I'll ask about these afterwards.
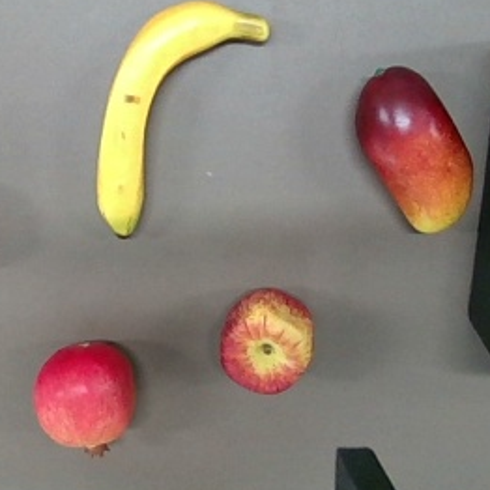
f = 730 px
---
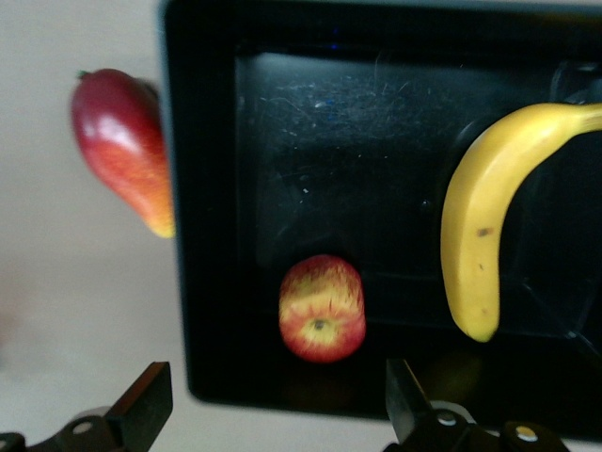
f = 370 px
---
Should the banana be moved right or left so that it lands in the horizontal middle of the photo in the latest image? left
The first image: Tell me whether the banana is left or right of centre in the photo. left
